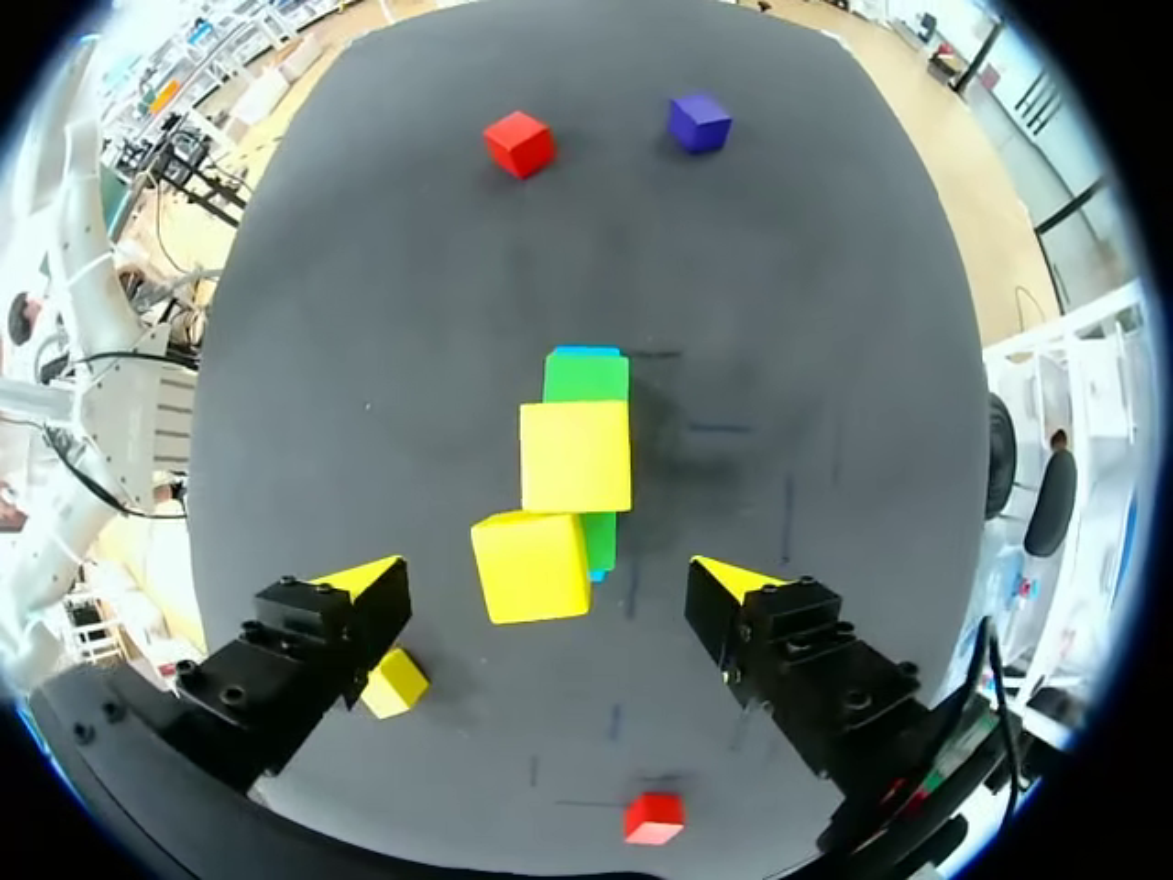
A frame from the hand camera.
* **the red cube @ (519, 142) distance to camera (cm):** 18.5
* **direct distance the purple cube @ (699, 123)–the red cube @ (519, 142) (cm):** 11.2
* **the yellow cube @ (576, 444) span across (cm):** 3.0
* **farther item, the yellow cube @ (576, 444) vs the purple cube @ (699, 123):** purple cube
